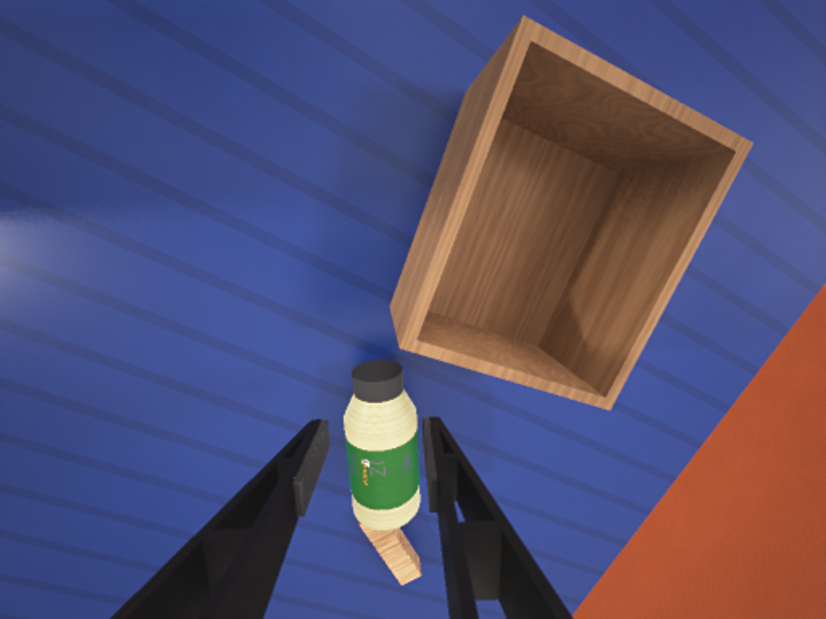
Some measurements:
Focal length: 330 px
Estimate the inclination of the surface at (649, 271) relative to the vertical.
0 deg
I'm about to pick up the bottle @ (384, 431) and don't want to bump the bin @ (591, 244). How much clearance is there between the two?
28 millimeters
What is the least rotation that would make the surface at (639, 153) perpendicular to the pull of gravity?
90 deg
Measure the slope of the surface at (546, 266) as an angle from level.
0 deg
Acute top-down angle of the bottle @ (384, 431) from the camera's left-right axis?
88 deg
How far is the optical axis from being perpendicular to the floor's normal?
73 deg
